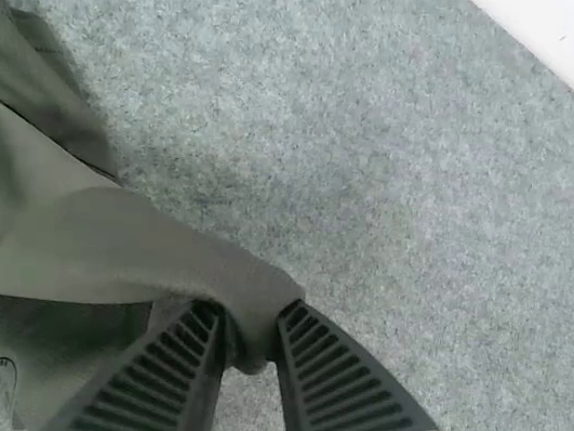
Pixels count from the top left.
camera to the surface at x=448, y=360 distance pls
Report lengths in centimetres. Say it as you would aloud.
thirty-nine centimetres
How far is the surface at x=503, y=33 away from the surface at x=199, y=69 in centimetres? Say it as you would aloud.
twenty-nine centimetres
Does the surface at x=199, y=69 sit beyond the 40 centimetres mark from the camera?
no
